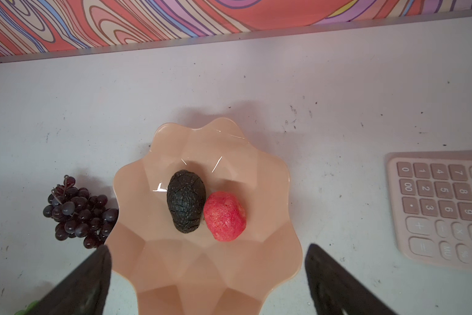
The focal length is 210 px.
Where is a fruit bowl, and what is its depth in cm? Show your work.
Location: (259, 171)
Opposite edges: (117, 220), (290, 220)
Apparent size = 290 − 117 = 173 px
Physical size ≈ 23.9 cm
Depth = focal length × physical size / apparent size = 210 × 23.9 / 173 = 29.0 cm
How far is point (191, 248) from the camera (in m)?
0.305
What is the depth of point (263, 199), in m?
0.290
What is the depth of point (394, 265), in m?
0.260
